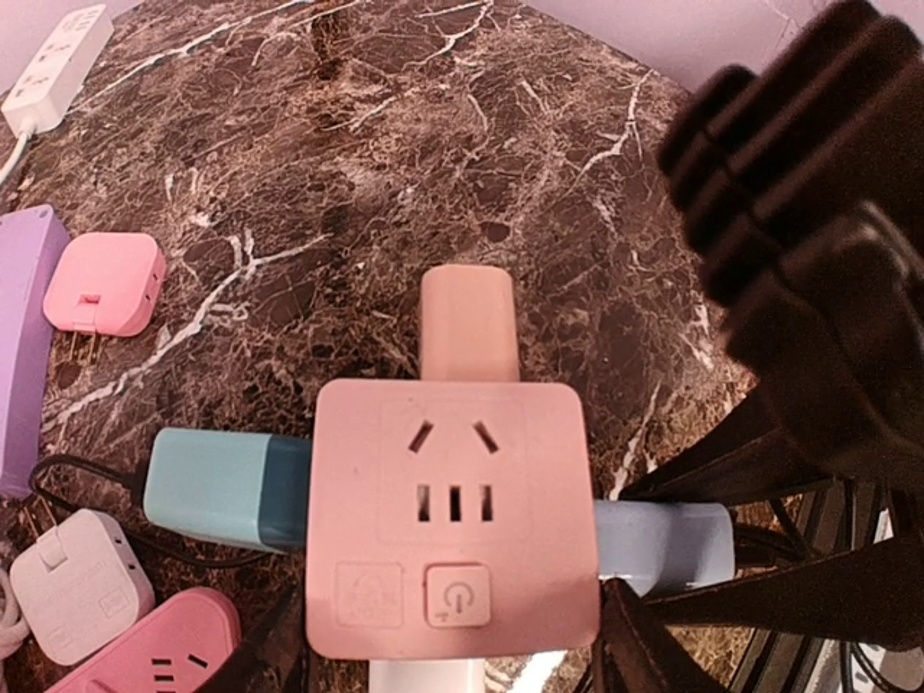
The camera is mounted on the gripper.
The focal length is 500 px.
**From the wrist cam's point of view, where is the pink square adapter at pixel 107,280 relative to the gripper's aim, horizontally and vertically? Roughly is fine. Answer in a sentence.**
Lining up the fingers on the pink square adapter at pixel 107,280 means moving them 7 inches left and 1 inch up.

